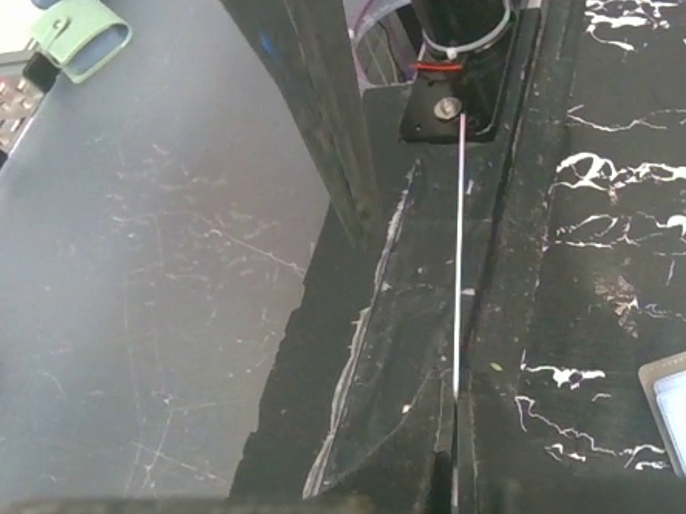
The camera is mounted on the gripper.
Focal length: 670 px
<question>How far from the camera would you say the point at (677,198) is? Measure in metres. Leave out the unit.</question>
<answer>0.352</answer>
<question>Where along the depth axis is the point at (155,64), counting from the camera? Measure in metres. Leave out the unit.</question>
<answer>0.683</answer>
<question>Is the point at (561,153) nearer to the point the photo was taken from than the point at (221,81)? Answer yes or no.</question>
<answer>yes</answer>
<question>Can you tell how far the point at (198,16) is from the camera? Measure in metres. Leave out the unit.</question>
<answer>0.696</answer>
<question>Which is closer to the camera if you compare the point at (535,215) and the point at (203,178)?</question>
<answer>point at (535,215)</answer>
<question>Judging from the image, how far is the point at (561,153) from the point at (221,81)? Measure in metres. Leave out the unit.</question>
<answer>0.329</answer>
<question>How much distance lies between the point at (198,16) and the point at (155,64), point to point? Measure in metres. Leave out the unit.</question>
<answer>0.064</answer>
